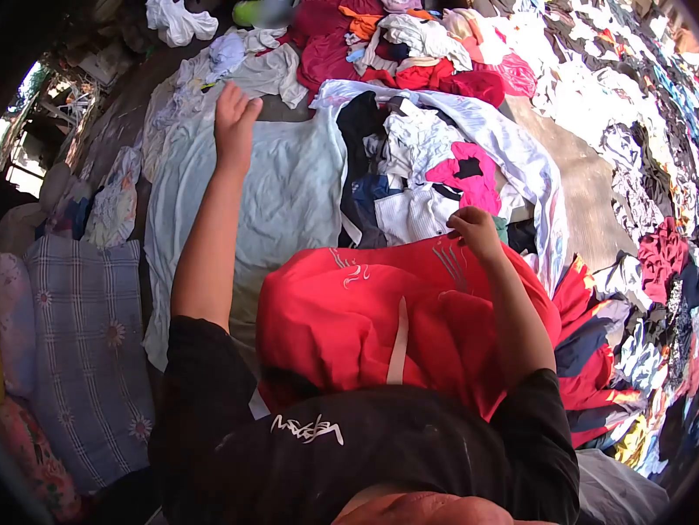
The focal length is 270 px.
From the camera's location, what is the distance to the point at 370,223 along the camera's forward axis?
3.219 ft

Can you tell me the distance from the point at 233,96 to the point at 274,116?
3.496 ft

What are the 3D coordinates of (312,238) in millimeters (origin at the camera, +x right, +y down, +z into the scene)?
(-141, -91, 1015)

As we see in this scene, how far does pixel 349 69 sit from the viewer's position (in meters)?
1.153

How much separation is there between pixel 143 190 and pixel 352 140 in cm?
146.9

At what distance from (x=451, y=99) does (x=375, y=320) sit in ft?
2.908

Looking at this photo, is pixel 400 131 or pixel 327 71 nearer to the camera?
pixel 400 131

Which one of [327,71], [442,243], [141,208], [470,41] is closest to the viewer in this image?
[442,243]

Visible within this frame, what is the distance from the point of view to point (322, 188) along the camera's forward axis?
101.3 cm

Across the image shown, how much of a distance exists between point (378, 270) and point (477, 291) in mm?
270

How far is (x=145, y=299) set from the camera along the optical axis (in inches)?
46.96

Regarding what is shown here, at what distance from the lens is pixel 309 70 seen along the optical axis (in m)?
1.175

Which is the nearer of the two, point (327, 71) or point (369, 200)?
point (369, 200)

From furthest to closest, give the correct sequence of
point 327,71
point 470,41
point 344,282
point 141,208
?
point 141,208 → point 327,71 → point 470,41 → point 344,282

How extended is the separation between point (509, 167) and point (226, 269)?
3.121 feet

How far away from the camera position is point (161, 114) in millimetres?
1465

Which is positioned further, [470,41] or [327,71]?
[327,71]

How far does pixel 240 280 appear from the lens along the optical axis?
1.100 meters

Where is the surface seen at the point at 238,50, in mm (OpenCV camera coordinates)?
(-782, -1495, 1338)

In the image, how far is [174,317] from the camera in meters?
0.319

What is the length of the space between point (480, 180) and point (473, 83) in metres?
0.590

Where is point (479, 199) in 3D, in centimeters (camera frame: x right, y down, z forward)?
(45.6, -21.3, 84.0)

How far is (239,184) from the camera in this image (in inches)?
14.19
